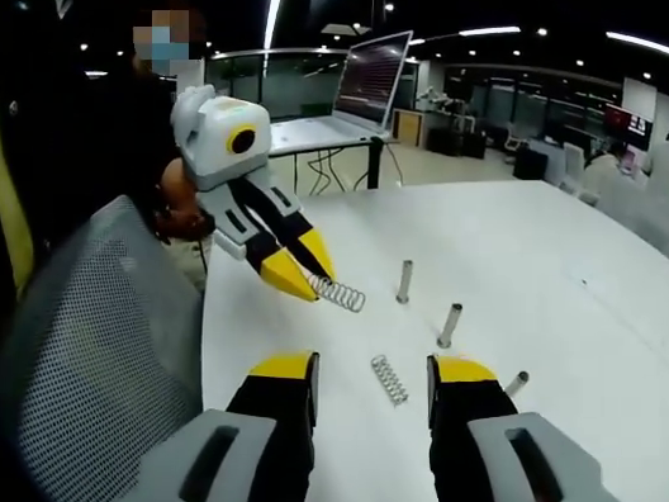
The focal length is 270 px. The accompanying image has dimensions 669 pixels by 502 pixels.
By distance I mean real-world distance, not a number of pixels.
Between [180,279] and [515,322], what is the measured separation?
434mm

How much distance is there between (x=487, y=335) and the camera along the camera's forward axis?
0.267 m

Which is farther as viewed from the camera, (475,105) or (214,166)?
(475,105)

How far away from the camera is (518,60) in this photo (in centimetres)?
332.5

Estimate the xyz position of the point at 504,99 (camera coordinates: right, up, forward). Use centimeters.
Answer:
(329.3, 301.3, 388.5)

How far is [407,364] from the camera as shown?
248 mm

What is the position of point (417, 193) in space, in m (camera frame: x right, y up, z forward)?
(0.209, 0.147, 0.646)

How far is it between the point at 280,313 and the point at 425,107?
5.412 m

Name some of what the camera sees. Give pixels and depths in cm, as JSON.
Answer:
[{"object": "loose spring", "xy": [389, 379], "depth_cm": 23.4}]

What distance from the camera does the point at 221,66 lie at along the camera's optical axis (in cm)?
433.8

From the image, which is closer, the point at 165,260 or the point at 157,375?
the point at 157,375

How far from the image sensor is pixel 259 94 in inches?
192.14

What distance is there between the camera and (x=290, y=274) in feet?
0.660

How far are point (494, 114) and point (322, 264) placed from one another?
18.943ft

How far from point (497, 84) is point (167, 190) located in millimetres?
5987

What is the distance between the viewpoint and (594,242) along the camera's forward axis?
0.433 meters

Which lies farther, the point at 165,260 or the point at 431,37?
the point at 431,37

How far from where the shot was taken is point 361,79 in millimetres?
591
